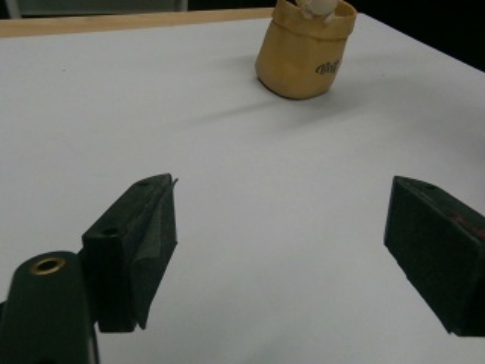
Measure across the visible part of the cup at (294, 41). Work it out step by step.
True size ≈ 7.5 cm
Opposite edges: (265, 32), (341, 58)
Apparent size = sqrt((341 - 265)^2 + (58 - 32)^2) = 80 px
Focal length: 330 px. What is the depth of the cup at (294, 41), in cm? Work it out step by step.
Distance = focal length * true size / apparent size = 330 * 7.5 / 80 = 30.9 cm
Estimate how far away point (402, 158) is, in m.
0.282
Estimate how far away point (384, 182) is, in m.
0.253
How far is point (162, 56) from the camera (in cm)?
33.8
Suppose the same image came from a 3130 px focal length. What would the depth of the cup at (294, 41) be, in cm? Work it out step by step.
Distance = focal length * true size / apparent size = 3130 * 7.5 / 80 = 293.4 cm
